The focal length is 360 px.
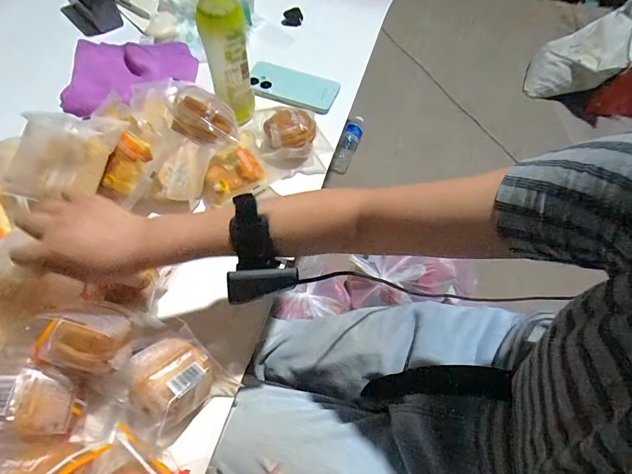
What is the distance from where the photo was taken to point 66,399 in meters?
0.361

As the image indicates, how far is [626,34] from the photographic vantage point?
132.4cm

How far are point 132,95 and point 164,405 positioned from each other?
0.455 metres

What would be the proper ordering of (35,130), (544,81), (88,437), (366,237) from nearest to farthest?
(366,237)
(88,437)
(35,130)
(544,81)

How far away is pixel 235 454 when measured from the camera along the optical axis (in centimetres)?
38.8

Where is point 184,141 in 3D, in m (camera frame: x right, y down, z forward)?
(-0.182, -0.133, 0.505)

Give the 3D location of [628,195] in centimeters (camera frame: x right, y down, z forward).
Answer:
(17.0, -2.3, 19.9)

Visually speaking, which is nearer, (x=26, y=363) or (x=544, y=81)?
(x=26, y=363)

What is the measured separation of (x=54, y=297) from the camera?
0.424 metres

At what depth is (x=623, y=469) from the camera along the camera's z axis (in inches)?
8.07

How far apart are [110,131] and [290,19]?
0.474 meters

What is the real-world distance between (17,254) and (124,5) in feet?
2.198

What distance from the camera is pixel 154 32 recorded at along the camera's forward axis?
27.62 inches

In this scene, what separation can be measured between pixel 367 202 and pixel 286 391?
26.0 cm

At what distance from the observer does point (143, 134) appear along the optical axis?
481 mm

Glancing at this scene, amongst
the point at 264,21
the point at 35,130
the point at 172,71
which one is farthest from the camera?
the point at 264,21

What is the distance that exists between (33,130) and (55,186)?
2.62 inches

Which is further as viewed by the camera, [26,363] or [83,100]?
[83,100]

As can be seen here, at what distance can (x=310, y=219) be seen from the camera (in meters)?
0.348

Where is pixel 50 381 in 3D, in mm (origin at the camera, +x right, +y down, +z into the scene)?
(-261, 142, 357)

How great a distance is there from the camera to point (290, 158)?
54.6 centimetres

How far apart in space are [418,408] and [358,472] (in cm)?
9.1

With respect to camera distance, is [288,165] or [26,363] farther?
[288,165]
